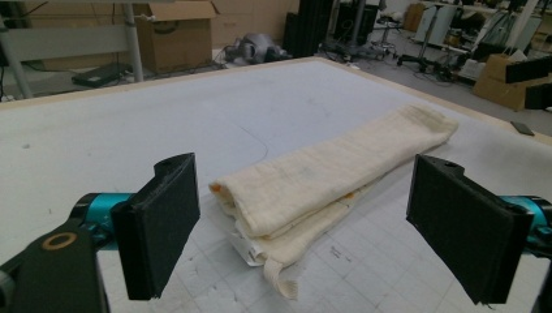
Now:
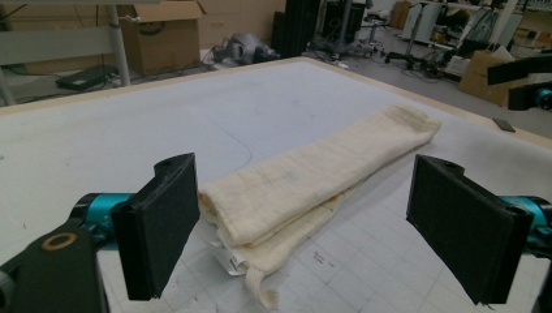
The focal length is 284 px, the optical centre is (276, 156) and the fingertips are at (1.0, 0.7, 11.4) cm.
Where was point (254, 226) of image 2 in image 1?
[272, 219]
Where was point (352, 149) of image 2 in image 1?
[368, 147]
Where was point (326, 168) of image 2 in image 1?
[342, 165]
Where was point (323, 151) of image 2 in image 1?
[339, 149]
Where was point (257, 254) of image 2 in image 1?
[274, 246]
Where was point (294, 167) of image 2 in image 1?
[311, 163]
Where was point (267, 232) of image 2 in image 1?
[285, 225]
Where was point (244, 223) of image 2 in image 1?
[262, 215]
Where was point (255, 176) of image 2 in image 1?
[272, 170]
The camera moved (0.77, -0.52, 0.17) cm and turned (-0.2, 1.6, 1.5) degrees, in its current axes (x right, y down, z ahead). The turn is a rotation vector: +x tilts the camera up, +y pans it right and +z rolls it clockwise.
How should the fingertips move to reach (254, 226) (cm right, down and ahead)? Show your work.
Match in image 1: (272, 219)
Lens distortion: small
Without the rotation = (272, 219) rotated by (0.2, -1.6, -1.5) degrees = (266, 218)
Disparity in x = 266 - 254 = 12 px
Pixels from centre = 266 - 276 = -10 px
Depth = (focal length · move right - pixels from centre · move ahead) / disparity = (284 · 0.77 - (-10) · 0.17) / 12 = (218.68 - (-1.7)) / 12 = 220.38 / 12 = 18.4 cm
Right of the camera = (x - centre x) · depth / focal length = (254 - 276) · 18.4 / 284 = -1.4 cm
Down from the camera = (y - centre y) · depth / focal length = (226 - 156) · 18.4 / 284 = 4.5 cm
From the fingertips = (right, down, depth) - fingertips = (-1.4, 4.5, 18.4) - (1.0, 0.7, 11.4) = (-2.4, 3.8, 7.0) cm
If I closed now, would that point be between the fingertips? no
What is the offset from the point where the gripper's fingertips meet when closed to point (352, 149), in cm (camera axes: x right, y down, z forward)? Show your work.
Match in image 1: (368, 147)
Lens distortion: small
Without the rotation = (368, 147) rotated by (0.2, -1.6, -1.5) degrees = (359, 144)
Disparity in x = 359 - 352 = 7 px, too small to triangulate
Depth by eye ≈ 28.5 cm
Right of the camera = (x - centre x) · depth / focal length = (352 - 276) · 28.5 / 284 = 7.6 cm
Down from the camera = (y - centre y) · depth / focal length = (149 - 156) · 28.5 / 284 = -0.7 cm
From the fingertips = (right, down, depth) - fingertips = (7.6, -0.7, 28.5) - (1.0, 0.7, 11.4) = (6.6, -1.4, 17.1) cm
If I closed now, would that point be between the fingertips? no
